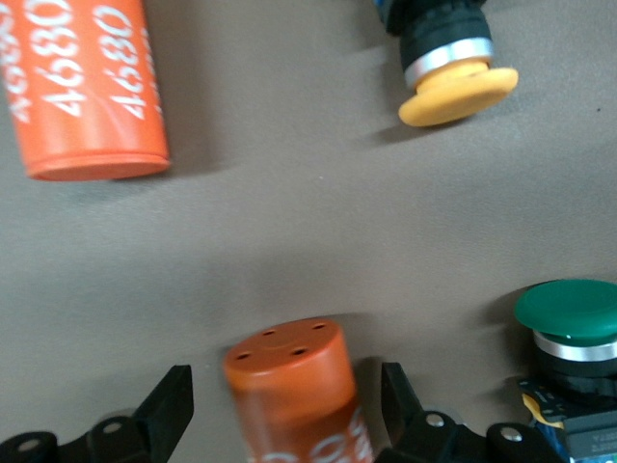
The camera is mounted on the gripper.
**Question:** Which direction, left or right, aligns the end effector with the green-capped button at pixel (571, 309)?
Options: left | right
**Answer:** right

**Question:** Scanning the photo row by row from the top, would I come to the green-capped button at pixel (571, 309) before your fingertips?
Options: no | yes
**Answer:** yes

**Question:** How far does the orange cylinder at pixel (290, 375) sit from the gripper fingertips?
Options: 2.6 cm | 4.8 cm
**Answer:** 4.8 cm

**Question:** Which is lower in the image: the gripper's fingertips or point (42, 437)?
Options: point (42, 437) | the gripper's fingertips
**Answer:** point (42, 437)

